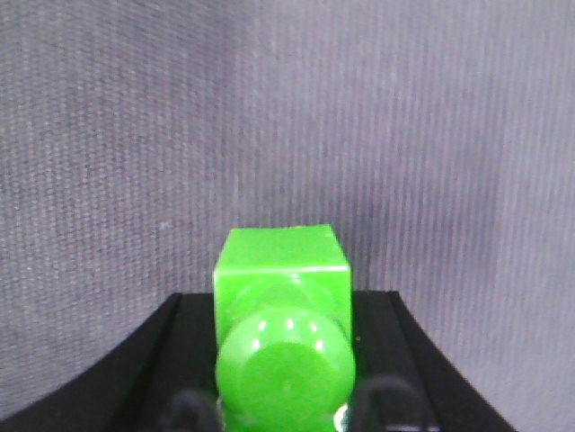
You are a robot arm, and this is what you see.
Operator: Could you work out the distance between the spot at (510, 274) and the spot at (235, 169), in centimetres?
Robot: roughly 9.5 centimetres
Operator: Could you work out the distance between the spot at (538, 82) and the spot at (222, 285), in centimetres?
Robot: roughly 11.3 centimetres
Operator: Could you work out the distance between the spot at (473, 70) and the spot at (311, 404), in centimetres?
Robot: roughly 10.5 centimetres
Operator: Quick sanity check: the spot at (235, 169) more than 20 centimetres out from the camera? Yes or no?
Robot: no
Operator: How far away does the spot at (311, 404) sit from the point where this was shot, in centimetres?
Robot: Close to 8.1 centimetres.
